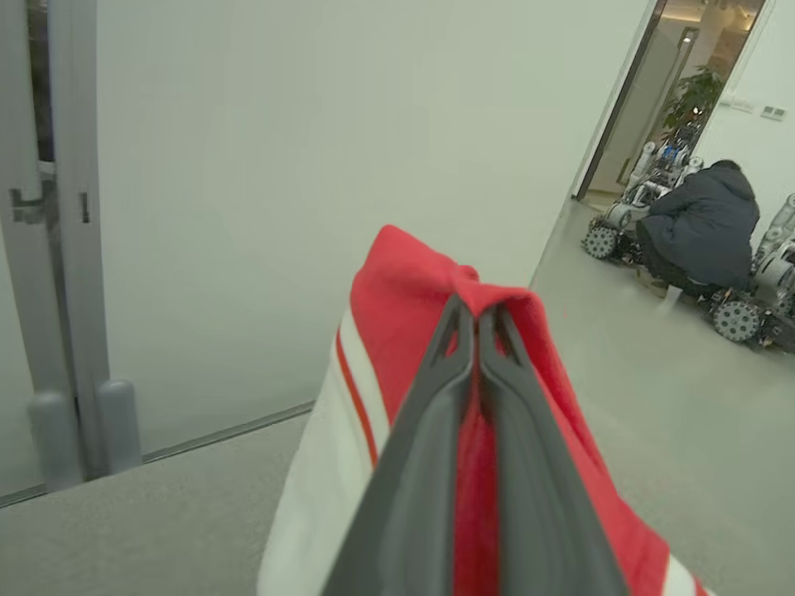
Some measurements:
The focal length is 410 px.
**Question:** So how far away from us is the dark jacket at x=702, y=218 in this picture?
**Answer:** Depth: 2258 mm.

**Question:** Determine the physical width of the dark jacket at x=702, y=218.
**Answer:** I'd put it at 563 mm.

